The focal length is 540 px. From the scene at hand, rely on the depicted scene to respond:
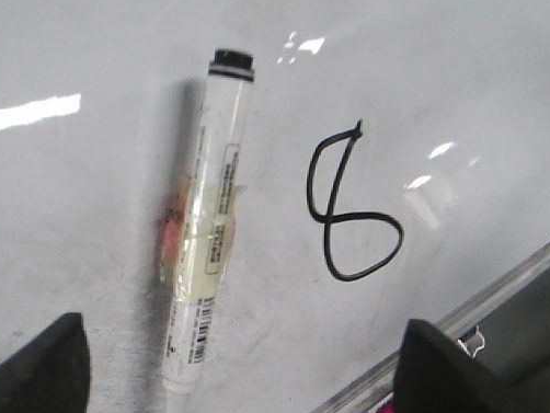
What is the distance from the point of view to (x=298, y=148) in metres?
0.234

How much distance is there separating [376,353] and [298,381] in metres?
0.060

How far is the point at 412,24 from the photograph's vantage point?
26.5cm

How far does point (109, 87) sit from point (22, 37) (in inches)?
1.15

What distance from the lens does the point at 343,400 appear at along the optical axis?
0.290 m

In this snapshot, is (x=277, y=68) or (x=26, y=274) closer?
(x=26, y=274)

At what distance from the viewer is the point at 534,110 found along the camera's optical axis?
1.203ft

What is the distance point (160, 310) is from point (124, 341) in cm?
1.7

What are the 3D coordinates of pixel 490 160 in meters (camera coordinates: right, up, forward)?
(0.133, 0.029, 0.343)

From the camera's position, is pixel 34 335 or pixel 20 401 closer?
pixel 20 401

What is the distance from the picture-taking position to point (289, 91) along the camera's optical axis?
223 mm

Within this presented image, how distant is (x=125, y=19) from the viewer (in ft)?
0.559

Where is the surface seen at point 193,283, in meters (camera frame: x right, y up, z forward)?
(-0.028, -0.026, 0.183)

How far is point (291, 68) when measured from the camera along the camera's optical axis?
0.727 feet

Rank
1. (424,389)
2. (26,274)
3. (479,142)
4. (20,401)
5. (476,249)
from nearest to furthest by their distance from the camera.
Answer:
(20,401), (424,389), (26,274), (479,142), (476,249)

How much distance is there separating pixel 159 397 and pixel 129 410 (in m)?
0.013

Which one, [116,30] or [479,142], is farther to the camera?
[479,142]

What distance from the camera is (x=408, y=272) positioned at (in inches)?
12.21

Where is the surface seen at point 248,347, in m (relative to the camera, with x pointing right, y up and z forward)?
(-0.012, -0.062, 0.238)

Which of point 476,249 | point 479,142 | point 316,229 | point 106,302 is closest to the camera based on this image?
point 106,302

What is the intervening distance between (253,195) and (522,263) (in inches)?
10.43

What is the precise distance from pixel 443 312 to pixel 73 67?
0.885 feet

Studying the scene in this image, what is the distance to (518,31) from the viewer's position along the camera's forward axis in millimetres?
330
